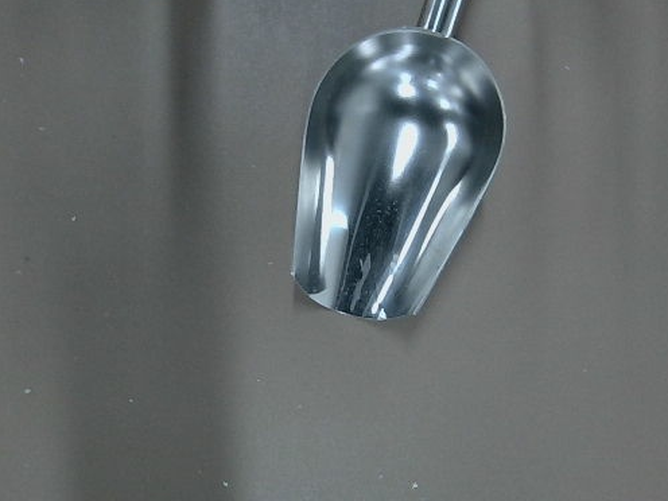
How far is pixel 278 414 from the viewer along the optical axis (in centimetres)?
33.8

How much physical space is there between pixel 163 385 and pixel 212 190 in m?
0.110

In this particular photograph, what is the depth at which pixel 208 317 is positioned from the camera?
1.111ft

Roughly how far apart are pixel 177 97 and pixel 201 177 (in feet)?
0.150

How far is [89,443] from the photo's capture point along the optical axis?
1.095 ft

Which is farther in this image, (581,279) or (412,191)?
(581,279)

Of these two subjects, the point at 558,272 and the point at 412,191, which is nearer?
the point at 412,191

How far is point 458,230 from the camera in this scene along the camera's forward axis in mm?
317

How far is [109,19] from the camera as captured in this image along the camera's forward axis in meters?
0.342

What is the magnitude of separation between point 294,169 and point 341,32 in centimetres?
8.0

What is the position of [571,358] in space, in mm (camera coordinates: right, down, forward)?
(131, 60, 345)

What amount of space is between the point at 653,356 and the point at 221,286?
0.242m

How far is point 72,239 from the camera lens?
33.7 centimetres

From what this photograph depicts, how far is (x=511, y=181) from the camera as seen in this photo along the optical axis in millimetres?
347

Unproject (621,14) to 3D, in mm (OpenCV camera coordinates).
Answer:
(161, -132, 353)

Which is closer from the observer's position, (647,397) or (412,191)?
(412,191)

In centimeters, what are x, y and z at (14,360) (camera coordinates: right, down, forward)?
(-17.3, 6.0, 33.4)

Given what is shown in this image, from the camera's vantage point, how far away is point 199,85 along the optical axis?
0.343 m

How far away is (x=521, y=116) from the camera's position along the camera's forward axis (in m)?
0.349

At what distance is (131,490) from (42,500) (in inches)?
1.90

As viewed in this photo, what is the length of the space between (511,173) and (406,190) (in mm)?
70
